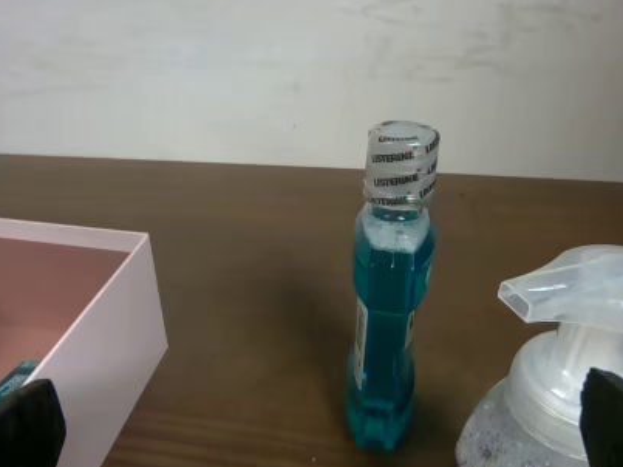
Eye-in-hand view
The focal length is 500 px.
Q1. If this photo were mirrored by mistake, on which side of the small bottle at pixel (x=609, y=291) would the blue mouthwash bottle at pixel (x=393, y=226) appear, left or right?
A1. right

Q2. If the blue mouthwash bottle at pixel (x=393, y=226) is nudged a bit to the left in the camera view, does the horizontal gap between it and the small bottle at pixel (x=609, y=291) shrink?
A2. no

